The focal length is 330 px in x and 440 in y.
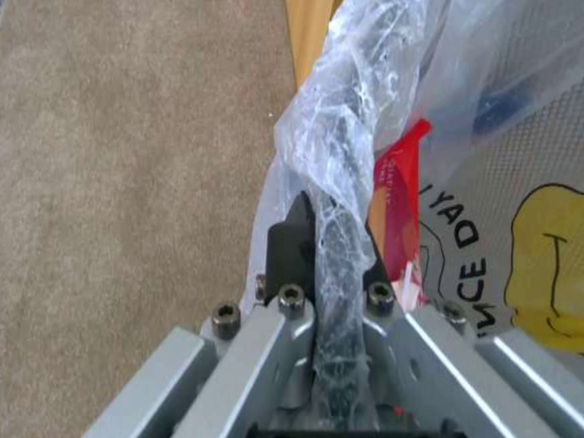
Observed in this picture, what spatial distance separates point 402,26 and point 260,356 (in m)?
0.108

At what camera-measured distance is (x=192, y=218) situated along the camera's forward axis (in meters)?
0.515

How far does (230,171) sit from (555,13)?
459mm

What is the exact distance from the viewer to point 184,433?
63 mm

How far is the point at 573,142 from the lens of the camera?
0.191 metres

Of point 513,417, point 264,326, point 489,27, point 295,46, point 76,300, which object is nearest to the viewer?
point 513,417

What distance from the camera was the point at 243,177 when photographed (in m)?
0.555

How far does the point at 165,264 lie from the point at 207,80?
0.948 ft

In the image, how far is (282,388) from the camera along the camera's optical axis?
94 mm

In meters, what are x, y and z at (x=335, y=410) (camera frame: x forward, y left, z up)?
(0.101, -0.013, -0.044)

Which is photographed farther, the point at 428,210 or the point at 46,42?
the point at 46,42

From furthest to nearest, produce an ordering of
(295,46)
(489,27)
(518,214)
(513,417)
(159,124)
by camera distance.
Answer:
(295,46)
(159,124)
(518,214)
(489,27)
(513,417)

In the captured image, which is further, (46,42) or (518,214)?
(46,42)

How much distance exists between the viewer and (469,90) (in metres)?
0.193

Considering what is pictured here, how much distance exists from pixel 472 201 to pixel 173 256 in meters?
0.401

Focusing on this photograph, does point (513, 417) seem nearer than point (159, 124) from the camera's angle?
Yes

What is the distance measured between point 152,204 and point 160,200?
13 millimetres

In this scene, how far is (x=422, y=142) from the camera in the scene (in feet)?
0.695

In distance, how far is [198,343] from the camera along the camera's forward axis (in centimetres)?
8.4

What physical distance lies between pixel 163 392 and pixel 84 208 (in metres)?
0.503

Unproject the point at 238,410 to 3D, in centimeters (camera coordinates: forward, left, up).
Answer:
(6.8, 1.1, -3.0)

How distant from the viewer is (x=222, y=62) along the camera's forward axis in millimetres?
642

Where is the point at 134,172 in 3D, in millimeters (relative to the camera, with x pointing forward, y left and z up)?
(522, 256, 57)
